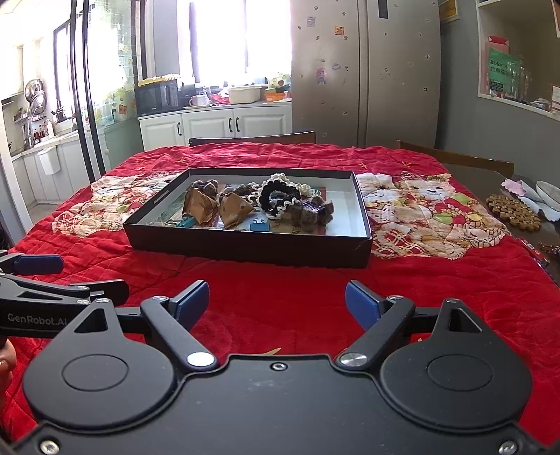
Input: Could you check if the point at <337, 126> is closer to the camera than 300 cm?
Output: yes
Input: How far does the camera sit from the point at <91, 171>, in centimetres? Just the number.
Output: 161
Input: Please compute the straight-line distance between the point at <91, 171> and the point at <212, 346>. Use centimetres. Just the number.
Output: 203
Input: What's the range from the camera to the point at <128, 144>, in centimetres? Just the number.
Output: 197
